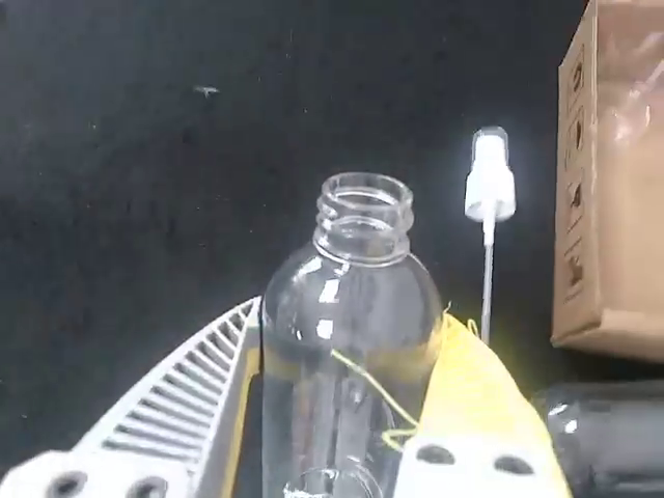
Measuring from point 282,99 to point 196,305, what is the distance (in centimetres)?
13.3

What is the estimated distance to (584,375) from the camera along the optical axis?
20.6 cm

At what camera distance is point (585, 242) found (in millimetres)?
188

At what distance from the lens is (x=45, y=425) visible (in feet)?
0.772

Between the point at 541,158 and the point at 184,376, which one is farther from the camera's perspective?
the point at 541,158

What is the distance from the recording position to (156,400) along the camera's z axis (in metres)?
0.090

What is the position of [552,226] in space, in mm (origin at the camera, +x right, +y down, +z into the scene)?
(114, -8, 232)

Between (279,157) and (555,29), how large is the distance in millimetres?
175

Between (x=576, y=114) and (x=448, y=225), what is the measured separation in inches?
3.02

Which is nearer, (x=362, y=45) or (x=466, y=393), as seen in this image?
(x=466, y=393)

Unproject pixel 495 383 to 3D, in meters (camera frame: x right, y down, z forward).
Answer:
(0.036, 0.029, 0.098)

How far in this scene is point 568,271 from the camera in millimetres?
204

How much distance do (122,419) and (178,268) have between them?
176 mm

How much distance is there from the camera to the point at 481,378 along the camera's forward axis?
0.100 metres

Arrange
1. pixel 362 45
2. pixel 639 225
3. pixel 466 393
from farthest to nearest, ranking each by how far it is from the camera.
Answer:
pixel 362 45, pixel 639 225, pixel 466 393

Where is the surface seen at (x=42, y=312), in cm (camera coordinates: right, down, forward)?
(-15.1, 3.8, 25.8)

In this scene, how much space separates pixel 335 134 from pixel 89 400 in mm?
191

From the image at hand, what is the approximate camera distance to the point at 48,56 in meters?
0.330

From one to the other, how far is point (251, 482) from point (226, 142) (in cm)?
18.1

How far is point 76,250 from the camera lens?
26.8 cm

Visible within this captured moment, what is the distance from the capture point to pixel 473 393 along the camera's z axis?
0.095 m

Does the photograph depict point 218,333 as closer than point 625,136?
Yes

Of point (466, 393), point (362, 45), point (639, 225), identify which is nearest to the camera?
point (466, 393)
